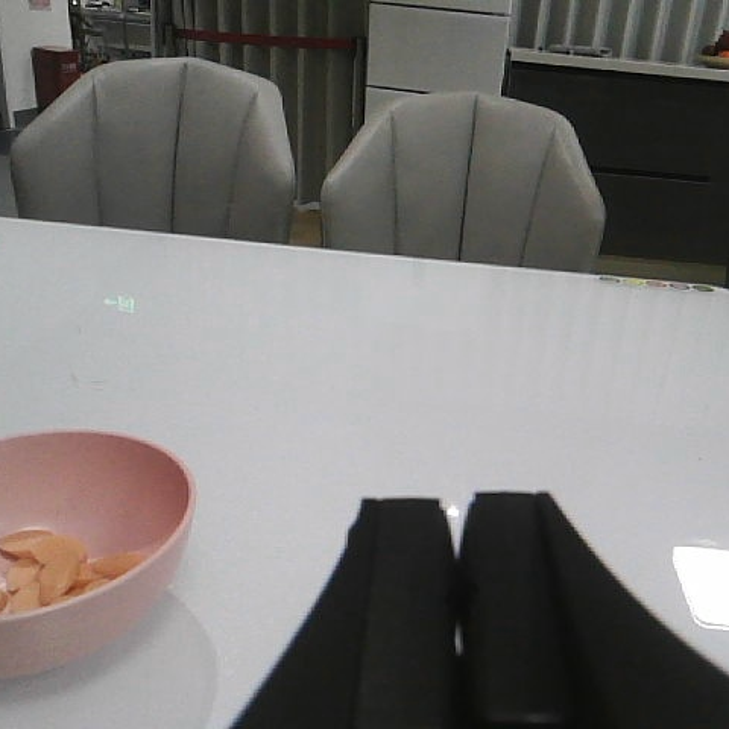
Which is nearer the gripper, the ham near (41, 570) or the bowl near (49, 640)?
bowl
